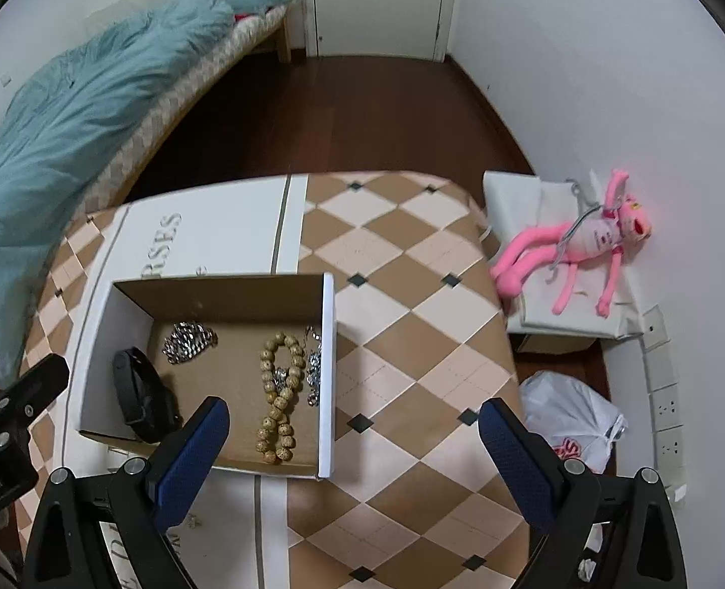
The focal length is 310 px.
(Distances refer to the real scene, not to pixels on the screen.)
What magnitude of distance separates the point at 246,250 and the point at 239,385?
0.424 feet

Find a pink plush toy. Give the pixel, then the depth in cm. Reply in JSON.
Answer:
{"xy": [581, 248], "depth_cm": 55.6}

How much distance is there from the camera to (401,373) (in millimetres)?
229

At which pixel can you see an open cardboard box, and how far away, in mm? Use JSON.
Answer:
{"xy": [328, 373], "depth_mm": 158}

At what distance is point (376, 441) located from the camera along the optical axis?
204mm

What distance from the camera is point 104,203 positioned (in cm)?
38.4

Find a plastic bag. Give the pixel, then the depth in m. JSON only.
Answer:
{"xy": [571, 423], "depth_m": 0.471}

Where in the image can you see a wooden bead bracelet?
(280, 393)

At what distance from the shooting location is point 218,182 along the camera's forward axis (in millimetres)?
975

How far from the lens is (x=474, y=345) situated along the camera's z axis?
0.790 feet

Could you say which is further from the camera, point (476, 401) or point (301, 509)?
point (476, 401)

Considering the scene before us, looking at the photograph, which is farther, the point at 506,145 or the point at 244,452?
the point at 506,145

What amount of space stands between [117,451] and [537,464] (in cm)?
29.9

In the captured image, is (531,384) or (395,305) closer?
(395,305)

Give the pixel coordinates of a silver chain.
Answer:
(188, 341)

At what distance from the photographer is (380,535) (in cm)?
16.9

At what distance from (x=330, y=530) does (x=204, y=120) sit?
1642 mm

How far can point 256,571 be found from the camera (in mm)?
148

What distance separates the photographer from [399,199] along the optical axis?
1.040 ft

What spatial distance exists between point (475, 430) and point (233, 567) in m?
0.22

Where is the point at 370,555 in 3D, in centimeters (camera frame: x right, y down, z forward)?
(0.8, 18.3, 16.1)

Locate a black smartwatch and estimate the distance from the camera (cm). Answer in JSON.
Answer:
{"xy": [139, 393], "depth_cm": 16.6}

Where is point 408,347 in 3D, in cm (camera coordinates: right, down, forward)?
(3.6, 4.1, 24.0)
